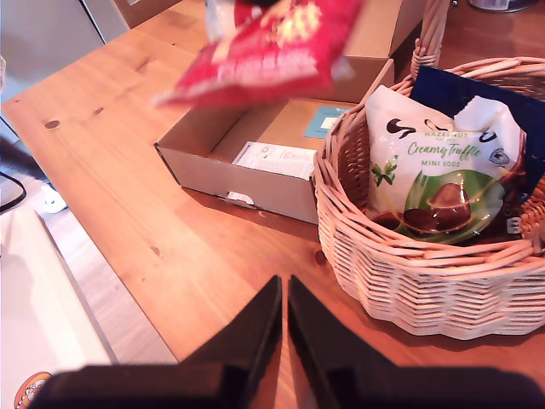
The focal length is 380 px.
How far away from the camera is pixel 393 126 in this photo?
10.25 inches

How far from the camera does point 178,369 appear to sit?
0.057m

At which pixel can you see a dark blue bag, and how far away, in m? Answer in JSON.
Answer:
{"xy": [477, 89], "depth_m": 0.260}

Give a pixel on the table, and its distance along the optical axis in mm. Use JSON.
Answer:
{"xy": [214, 256], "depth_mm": 388}

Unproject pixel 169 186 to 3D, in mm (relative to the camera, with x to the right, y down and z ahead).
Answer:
(-135, -25, 475)

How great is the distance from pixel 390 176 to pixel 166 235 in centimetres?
25.9

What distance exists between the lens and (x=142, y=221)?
0.443 metres

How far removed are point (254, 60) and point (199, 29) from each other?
2.109 ft

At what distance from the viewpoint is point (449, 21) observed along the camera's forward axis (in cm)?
58.1

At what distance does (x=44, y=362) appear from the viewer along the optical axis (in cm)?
34.7

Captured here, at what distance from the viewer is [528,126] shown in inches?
9.44

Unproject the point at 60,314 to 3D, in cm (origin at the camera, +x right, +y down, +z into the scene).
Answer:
(-21.2, 10.5, 37.7)

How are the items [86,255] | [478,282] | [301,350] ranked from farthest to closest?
1. [86,255]
2. [478,282]
3. [301,350]

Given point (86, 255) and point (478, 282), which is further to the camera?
point (86, 255)

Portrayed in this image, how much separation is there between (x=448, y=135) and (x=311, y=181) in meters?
0.120

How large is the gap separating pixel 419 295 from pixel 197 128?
32.6 cm

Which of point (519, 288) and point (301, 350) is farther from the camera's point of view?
point (519, 288)

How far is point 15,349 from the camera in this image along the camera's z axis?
36.3cm

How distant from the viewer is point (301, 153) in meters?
0.455
